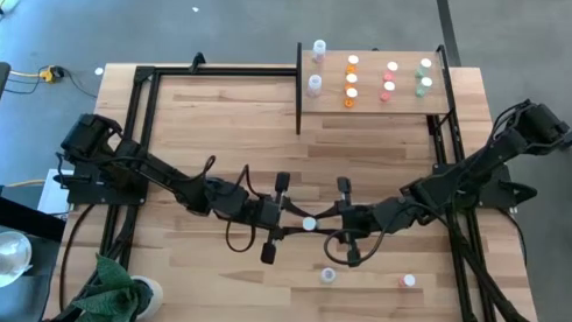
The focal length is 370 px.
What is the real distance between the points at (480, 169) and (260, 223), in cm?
42.1
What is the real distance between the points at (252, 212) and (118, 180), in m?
0.36
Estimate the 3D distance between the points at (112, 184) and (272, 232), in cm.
40.5
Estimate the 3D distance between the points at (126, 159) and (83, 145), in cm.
7.9
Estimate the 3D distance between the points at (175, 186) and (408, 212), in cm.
44.0
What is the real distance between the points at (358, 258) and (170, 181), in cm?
39.5
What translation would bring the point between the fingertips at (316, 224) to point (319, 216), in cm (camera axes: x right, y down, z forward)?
0.7, -1.8, -0.4
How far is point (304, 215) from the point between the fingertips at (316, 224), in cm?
3.3
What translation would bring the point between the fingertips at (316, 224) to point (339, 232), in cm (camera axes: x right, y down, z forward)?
4.3, 0.6, -4.1
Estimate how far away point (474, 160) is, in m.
0.69
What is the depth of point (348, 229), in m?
0.69
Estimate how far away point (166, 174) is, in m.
0.72
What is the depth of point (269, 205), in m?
0.71
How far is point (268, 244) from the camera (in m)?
0.74
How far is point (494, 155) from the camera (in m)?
0.67
